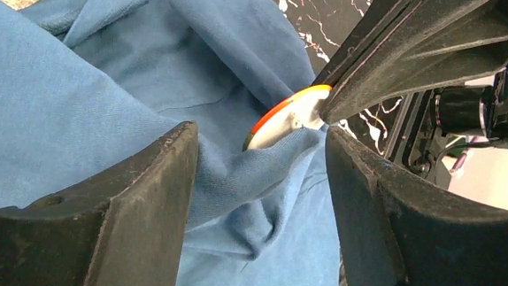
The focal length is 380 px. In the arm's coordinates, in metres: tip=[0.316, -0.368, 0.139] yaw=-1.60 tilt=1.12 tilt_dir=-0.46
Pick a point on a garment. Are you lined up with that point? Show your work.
Garment: pixel (44, 88)
Spot straight below the gripper: (259, 133)
Offset right in the image ≈ -0.064 m
Offset up in the image ≈ 0.018 m
Image right, in the arm's axes = (cos(yaw), sin(yaw)) = (cos(-1.60), sin(-1.60)) = (-0.029, -1.000)
Image up, in the arm's axes = (-sin(yaw), cos(yaw)) = (1.000, -0.029)
Move = offset right * image right + offset up * image up = -0.064 * (-0.029, -1.000) + 0.018 * (1.000, -0.029) = (0.020, 0.063) m
Target = tip + move = (0.316, -0.368) + (0.020, 0.063) = (0.336, -0.305) m
Length of the move = sqrt(0.020^2 + 0.063^2) = 0.066 m
Lined up (within 0.02 m)? 0.066 >= 0.02, so no
